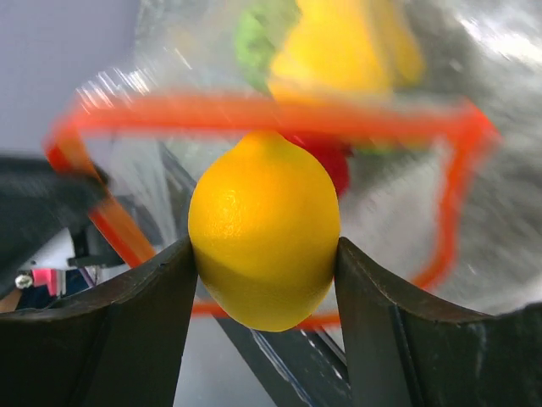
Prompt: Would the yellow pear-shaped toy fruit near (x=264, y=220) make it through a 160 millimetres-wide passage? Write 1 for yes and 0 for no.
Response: 1

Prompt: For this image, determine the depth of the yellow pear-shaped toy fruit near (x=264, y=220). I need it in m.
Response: 0.112 metres

